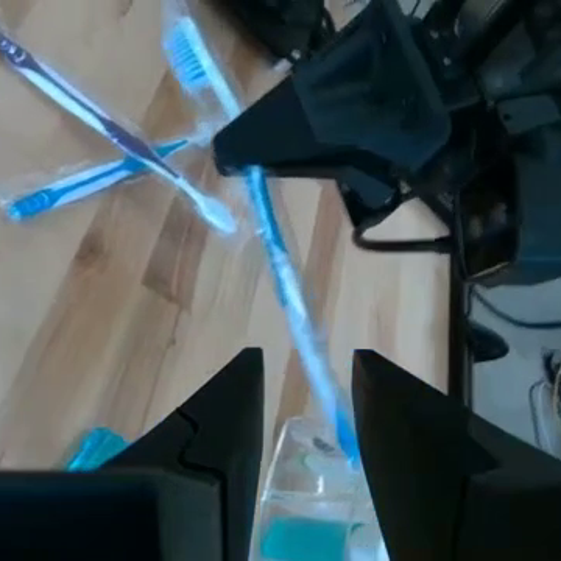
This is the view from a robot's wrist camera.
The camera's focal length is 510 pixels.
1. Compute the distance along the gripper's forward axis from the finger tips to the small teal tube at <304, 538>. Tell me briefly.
Around 5.2 inches to go.
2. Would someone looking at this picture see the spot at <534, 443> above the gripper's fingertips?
No.
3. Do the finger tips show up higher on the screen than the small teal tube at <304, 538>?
Yes.
